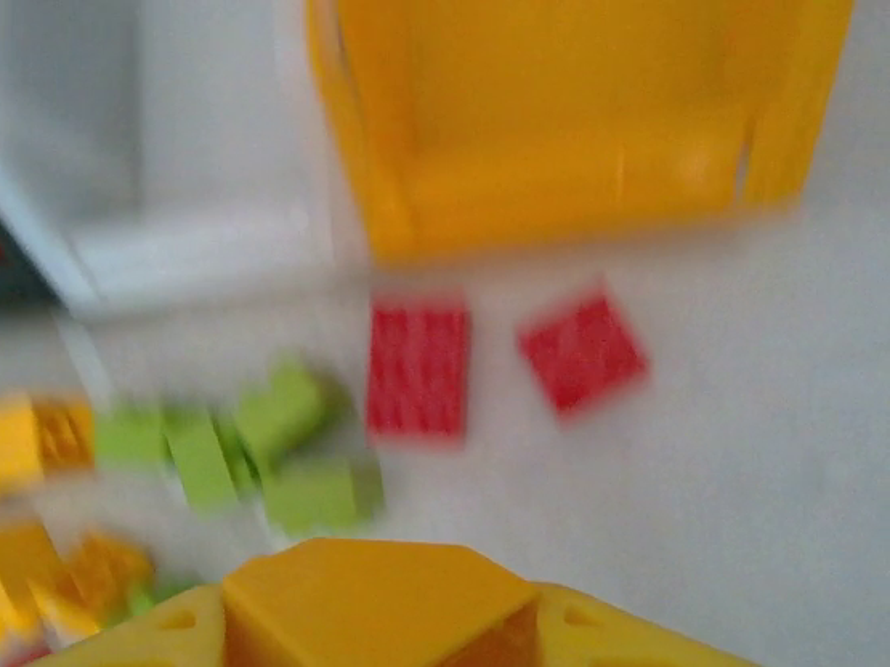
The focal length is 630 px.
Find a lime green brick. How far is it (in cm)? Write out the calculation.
Location: (329, 496)
Edge pixels: (265, 504), (381, 488)
Apparent size = sqrt((381 - 265)^2 + (504 - 488)^2) = 117 px
True size ≈ 4.1 cm
Depth = focal length * true size / apparent size = 630 * 4.1 / 117 = 22.1 cm
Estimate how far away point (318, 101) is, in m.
0.167
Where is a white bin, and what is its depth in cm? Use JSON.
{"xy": [143, 140], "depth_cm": 26.8}
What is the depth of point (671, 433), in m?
0.201
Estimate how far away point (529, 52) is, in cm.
21.7
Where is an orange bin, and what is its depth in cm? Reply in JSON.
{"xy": [513, 121], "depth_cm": 21.8}
